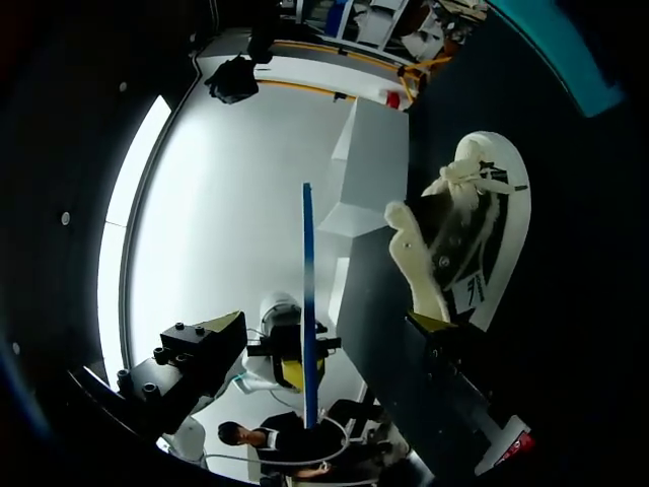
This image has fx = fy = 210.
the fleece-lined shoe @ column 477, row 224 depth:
14.9 centimeters
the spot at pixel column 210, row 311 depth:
150.4 centimeters
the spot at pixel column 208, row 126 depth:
161.9 centimeters
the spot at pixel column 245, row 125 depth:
165.1 centimeters
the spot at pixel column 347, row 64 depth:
158.4 centimeters
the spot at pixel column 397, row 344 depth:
33.4 centimeters
